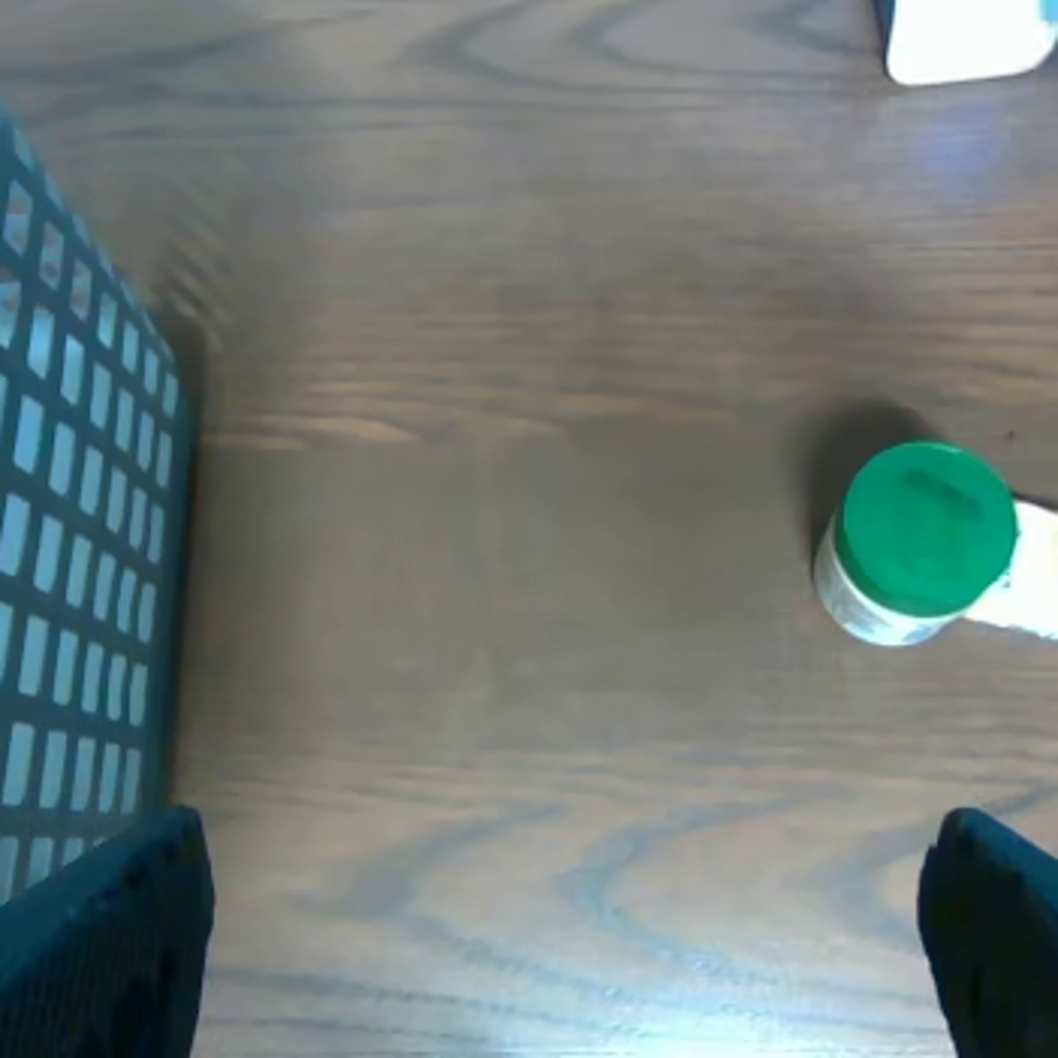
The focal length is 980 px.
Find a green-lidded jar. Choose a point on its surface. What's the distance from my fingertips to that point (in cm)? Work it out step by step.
Where the fingertips would meet: at (549, 863), depth ≈ 9.5 cm
Green-lidded jar: at (917, 550), depth ≈ 36.7 cm
Forward = object depth − fingertip depth = 36.7 − 9.5 = 27.2 cm
Right of the fingertips ≈ 13.6 cm
Down from the fingertips ≈ -2.1 cm
Distance = √(forward² + right² + down²) = √(27.2² + 13.6² + (-2.1)²) = 30.5 cm
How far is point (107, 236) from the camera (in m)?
0.553
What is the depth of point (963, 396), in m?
0.476
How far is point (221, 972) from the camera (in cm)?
42.7
